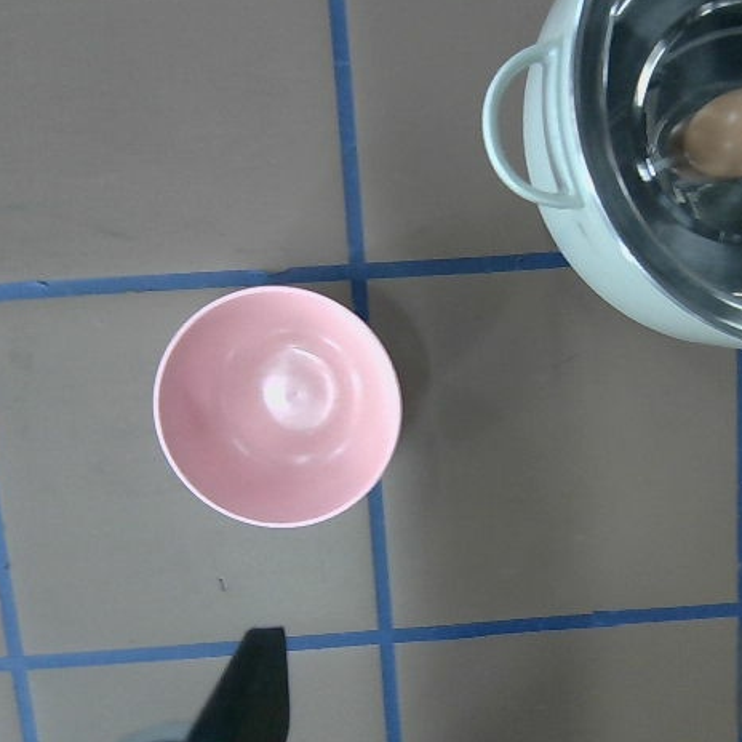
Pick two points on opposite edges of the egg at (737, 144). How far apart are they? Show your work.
True size ~ 4.5 cm
Opposite edges: (737, 88), (737, 178)
Apparent size = 178 - 88 = 90 px
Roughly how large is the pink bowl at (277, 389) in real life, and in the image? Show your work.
True size ~ 13.4 cm
Opposite edges: (154, 406), (400, 406)
Apparent size = 400 - 154 = 246 px
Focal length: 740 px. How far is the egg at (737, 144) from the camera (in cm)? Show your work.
Distance from the camera = focal length * true size / apparent size = 740 * 4.5 / 90 = 37.0 cm
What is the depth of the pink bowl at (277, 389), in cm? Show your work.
Distance from the camera = focal length * true size / apparent size = 740 * 13.4 / 246 = 40.3 cm
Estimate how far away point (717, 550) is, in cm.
48.4
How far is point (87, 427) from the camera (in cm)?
45.6
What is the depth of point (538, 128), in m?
0.347
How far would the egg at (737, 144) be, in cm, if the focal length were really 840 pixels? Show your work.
Distance from the camera = focal length * true size / apparent size = 840 * 4.5 / 90 = 42.0 cm
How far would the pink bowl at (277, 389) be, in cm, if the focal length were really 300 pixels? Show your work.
Distance from the camera = focal length * true size / apparent size = 300 * 13.4 / 246 = 16.3 cm
